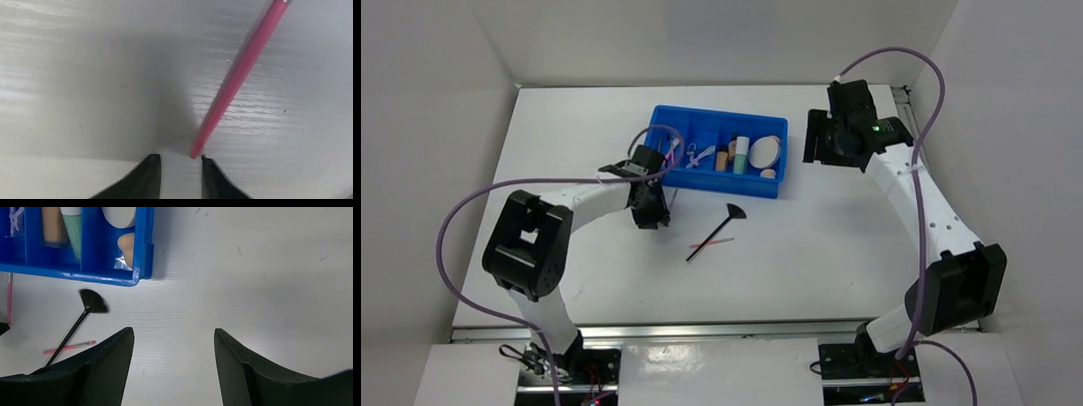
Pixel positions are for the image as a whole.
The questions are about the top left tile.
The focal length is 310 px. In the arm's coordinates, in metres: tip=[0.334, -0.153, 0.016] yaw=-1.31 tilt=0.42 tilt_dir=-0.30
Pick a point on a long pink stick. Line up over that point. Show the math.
Long pink stick: at (247, 67)
Going straight down, the gripper lands at: (177, 158)
Offset right in the image ≈ 0.032 m
Offset up in the image ≈ 0.044 m
Image right, in the arm's axes = (cos(yaw), sin(yaw)) = (cos(-1.31), sin(-1.31)) = (0.258, -0.966)
Image up, in the arm's axes = (-sin(yaw), cos(yaw)) = (0.966, 0.258)
Move = offset right × image right + offset up × image up = 0.032 × (0.258, -0.966) + 0.044 × (0.966, 0.258) = (0.051, -0.020) m
Target = tip + move = (0.334, -0.153) + (0.051, -0.020) = (0.385, -0.173) m
Length of the move = √(0.051² + (-0.020)²) = 0.055 m
Already lined up (within 0.02 m)? 0.055 ≥ 0.02, so no
